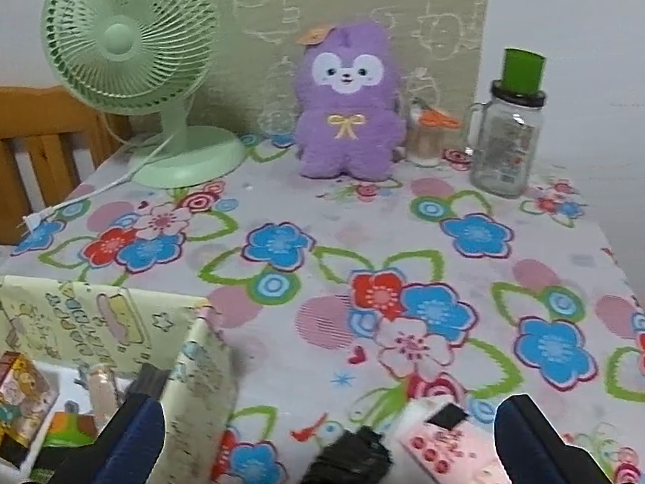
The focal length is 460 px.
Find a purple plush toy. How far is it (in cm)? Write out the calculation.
Pixel: (350, 127)
Opposite edges: (299, 100), (395, 100)
Apparent span = 395 − 299 = 96 px
Actual span ≈ 12.4 cm
Depth = focal length × actual span / apparent span = 460 × 12.4 / 96 = 59.4 cm
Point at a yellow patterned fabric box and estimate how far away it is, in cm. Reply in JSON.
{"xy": [65, 324], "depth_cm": 28.5}
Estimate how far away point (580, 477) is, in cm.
7.4
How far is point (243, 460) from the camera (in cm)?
28.8
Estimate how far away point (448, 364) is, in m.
0.353
